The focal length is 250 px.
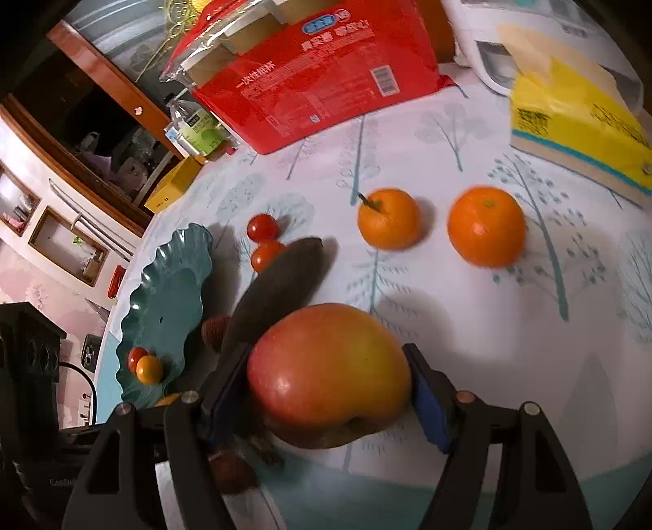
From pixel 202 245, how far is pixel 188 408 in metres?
0.22

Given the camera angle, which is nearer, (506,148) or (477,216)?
(477,216)

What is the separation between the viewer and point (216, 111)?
24.2cm

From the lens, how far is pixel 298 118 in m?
0.26

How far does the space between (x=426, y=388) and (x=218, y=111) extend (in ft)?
1.15

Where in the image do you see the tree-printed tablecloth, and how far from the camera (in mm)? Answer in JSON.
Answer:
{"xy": [468, 327], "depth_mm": 111}

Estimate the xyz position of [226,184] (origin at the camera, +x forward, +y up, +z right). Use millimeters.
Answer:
(349, 151, -158)

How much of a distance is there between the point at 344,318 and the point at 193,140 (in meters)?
0.52

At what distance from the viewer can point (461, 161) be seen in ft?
0.52

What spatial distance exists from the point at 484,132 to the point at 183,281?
1.157ft

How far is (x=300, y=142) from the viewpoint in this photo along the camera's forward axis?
29.3cm

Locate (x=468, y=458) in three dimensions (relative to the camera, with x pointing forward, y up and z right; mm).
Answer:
(46, -47, 37)

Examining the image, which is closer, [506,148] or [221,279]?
[506,148]

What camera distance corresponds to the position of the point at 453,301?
12.1cm

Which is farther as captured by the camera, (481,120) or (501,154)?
(481,120)

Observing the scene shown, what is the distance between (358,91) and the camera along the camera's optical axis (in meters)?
0.22

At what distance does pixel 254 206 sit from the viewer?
10.44 inches

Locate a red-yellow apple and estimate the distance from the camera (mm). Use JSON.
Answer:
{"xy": [328, 372], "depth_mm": 75}

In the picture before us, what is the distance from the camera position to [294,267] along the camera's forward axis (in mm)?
158
